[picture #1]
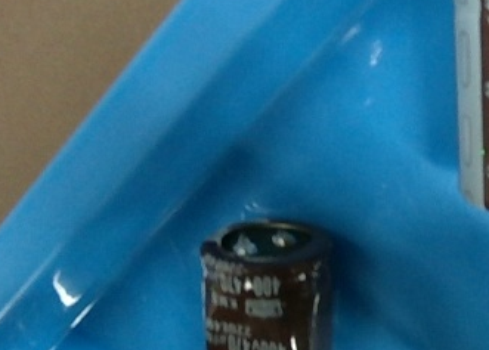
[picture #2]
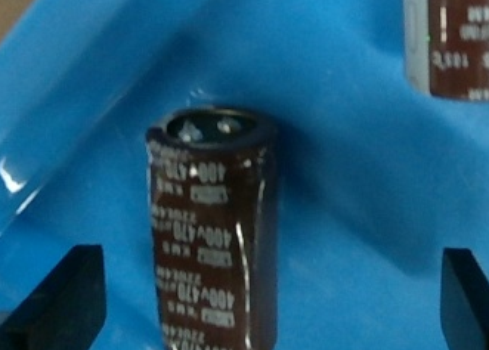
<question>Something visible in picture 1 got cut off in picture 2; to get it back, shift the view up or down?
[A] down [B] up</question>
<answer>B</answer>
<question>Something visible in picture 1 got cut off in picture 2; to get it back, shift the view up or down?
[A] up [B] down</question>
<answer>A</answer>
